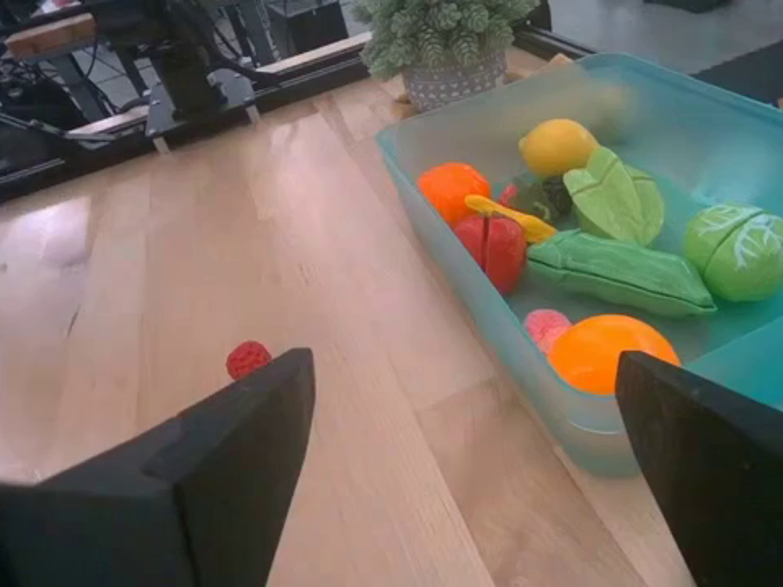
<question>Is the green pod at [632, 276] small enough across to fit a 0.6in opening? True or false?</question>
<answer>False.</answer>
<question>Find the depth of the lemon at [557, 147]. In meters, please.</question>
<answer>~0.357m.</answer>
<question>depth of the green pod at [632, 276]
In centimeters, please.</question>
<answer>~26.5cm.</answer>
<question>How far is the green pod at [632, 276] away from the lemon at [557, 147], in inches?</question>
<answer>~5.1in.</answer>
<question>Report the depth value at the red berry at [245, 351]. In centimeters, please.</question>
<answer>~29.0cm.</answer>
